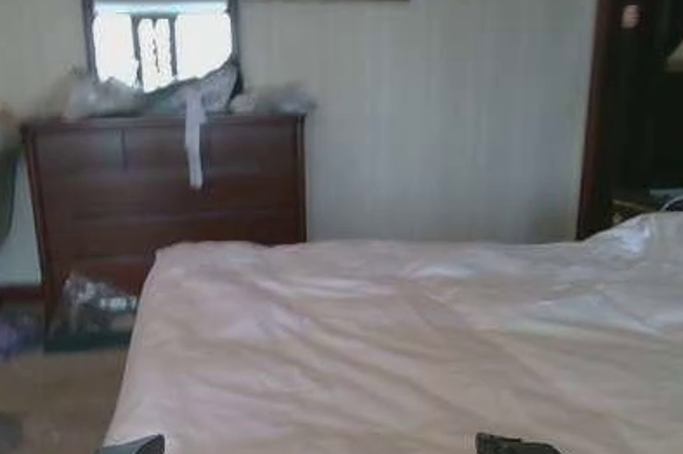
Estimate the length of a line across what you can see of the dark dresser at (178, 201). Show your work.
True span ≈ 115.0 cm
Edge pixels: (37, 220), (304, 186)
Apparent span = √((304 − 37)² + (220 − 186)²) = 269 px
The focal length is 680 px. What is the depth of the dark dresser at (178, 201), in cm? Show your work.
Depth = focal length × true span ÷ apparent span = 680 × 115.0 ÷ 269 = 290.7 cm
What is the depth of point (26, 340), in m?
2.746
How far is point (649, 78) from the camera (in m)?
3.406
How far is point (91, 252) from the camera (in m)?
2.955
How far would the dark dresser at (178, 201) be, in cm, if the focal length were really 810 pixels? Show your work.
Depth = focal length × true span ÷ apparent span = 810 × 115.0 ÷ 269 = 346.3 cm
